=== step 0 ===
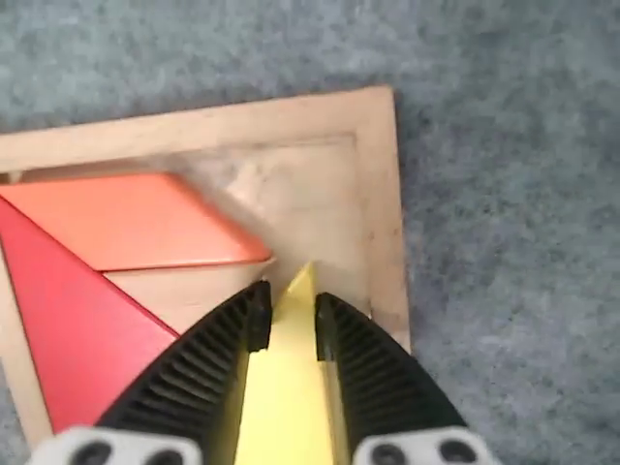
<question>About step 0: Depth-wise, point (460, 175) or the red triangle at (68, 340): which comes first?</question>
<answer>point (460, 175)</answer>
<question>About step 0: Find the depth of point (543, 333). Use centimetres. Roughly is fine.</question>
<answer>13</answer>
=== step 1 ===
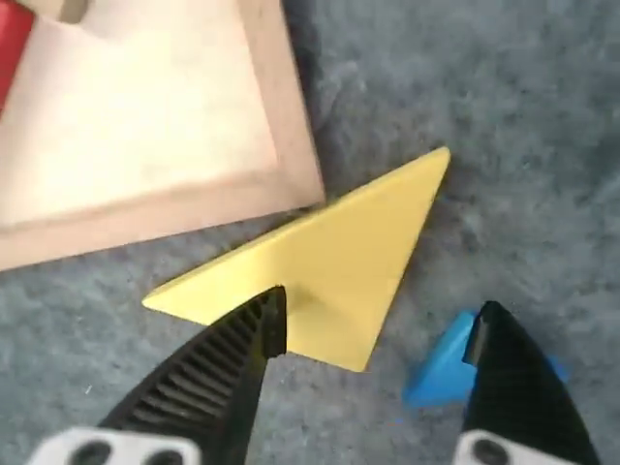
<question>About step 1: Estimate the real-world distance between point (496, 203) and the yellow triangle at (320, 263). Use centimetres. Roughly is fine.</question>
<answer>5</answer>
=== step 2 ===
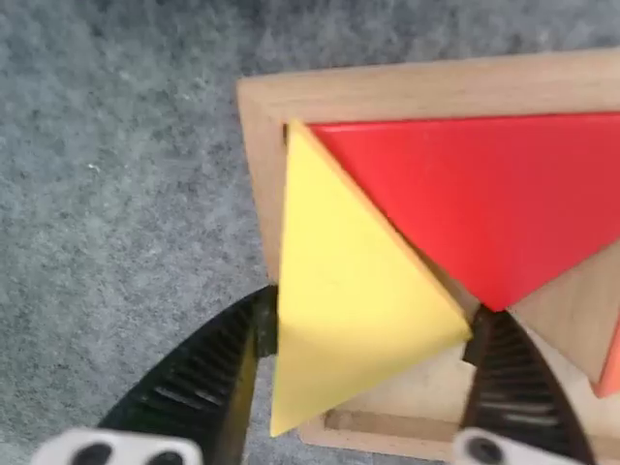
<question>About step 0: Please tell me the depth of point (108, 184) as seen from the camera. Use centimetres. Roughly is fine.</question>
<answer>13</answer>
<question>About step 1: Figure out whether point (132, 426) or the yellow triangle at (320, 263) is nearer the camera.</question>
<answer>point (132, 426)</answer>
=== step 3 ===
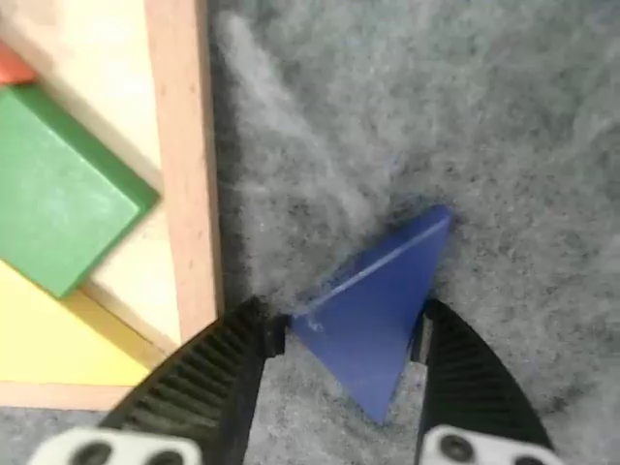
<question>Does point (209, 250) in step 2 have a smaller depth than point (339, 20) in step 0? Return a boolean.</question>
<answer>False</answer>
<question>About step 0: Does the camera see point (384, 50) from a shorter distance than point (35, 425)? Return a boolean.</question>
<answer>True</answer>
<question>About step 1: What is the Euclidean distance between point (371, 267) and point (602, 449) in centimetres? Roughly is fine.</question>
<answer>10</answer>
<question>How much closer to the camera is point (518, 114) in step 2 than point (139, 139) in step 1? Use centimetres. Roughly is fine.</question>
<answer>3</answer>
